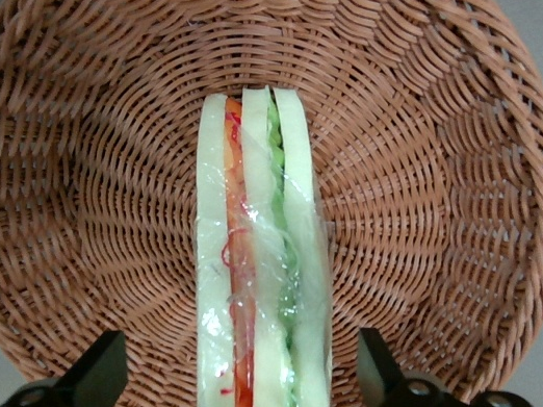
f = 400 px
Where in the image do you see the sandwich, and how far from the camera (in metres)?
=> x=261, y=296, 0.145 m
When you look at this photo, can you tell me which of the two, the spot at x=80, y=97 or the spot at x=467, y=121, is positioned farther away from the camera that took it?
=> spot at x=80, y=97
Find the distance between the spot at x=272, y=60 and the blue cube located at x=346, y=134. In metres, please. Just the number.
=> No blue cube visible.
